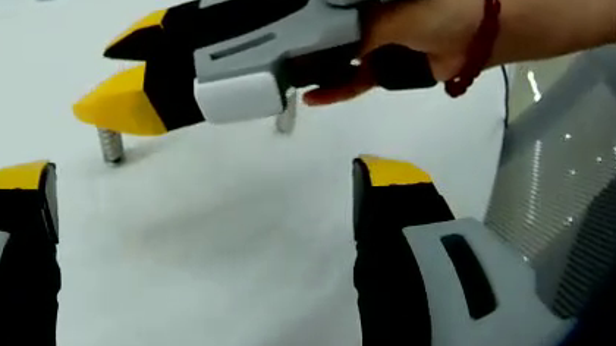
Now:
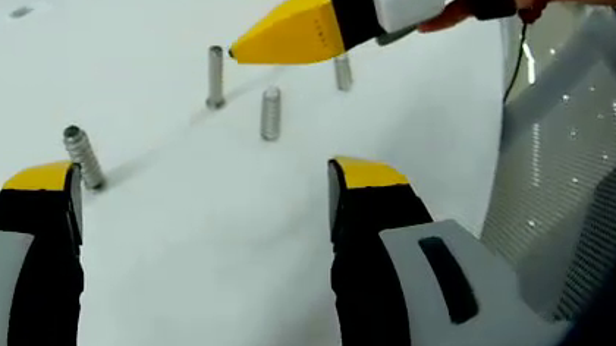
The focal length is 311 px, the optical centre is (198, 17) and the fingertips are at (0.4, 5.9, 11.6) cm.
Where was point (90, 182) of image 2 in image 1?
[110, 155]
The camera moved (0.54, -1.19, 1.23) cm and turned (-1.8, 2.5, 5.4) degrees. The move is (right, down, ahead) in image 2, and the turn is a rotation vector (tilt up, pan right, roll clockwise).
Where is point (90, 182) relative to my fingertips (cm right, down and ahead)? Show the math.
Match in image 1: (110, 155)
Lens distortion: too large to triangulate
Depth: about 18.4 cm
Right of the camera: about -7.5 cm
Down from the camera: about 11.4 cm
Offset = (right, down, depth) - fingertips = (-7.5, 11.4, 18.4) - (0.4, 5.9, 11.6) = (-7.9, 5.5, 6.8) cm
Would closing now pinch that exact spot? no
